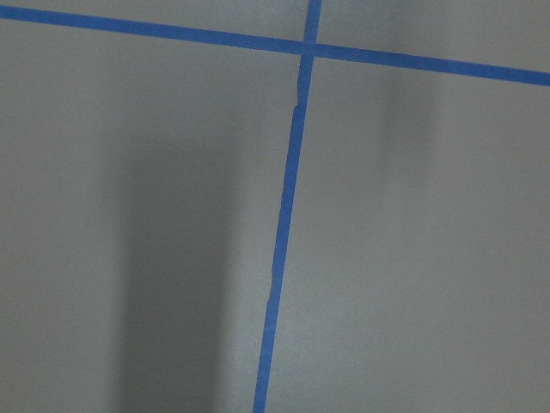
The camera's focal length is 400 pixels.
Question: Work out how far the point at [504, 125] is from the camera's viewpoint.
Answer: 0.312 m

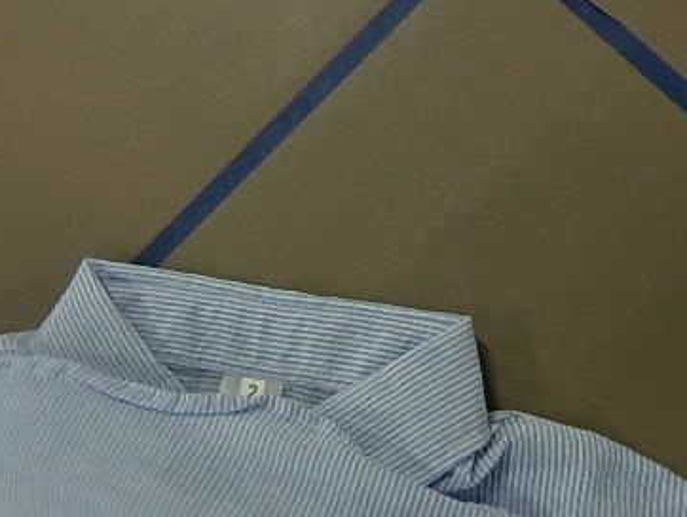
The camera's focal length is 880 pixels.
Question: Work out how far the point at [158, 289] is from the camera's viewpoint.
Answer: 0.368 m

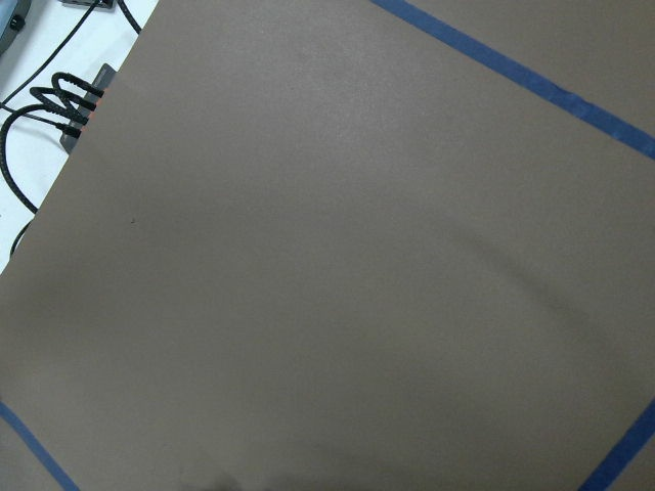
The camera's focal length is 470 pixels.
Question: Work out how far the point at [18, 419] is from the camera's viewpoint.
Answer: 0.361 m

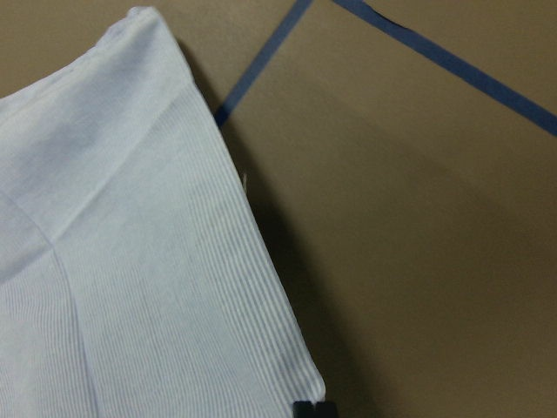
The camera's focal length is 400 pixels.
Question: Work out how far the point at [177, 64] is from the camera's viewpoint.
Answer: 0.282 m

